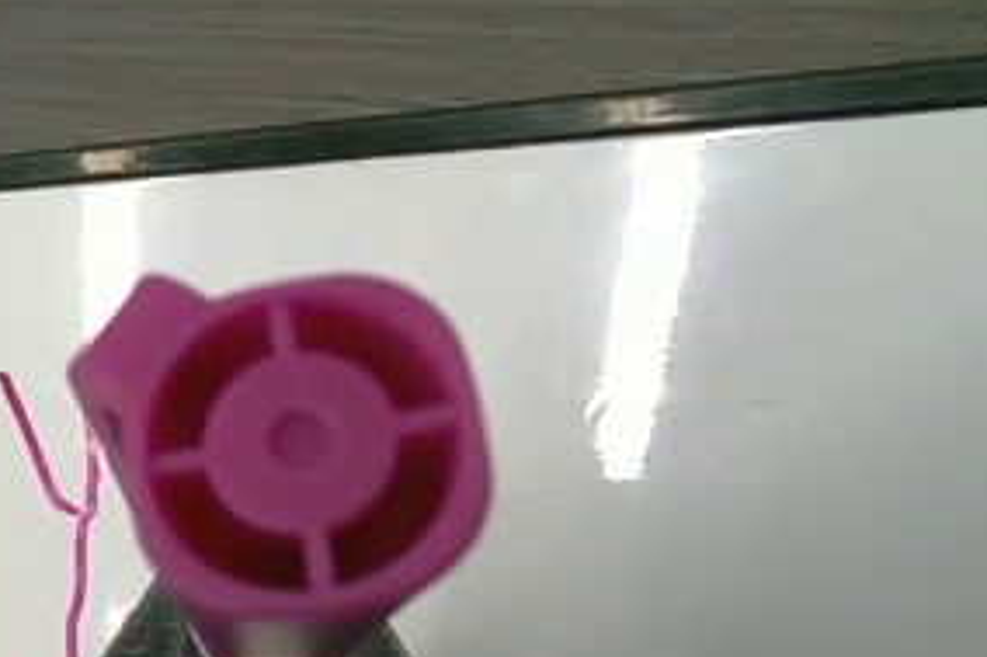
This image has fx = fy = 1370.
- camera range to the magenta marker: 63 mm
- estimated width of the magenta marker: 17 mm
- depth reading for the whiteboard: 154 mm
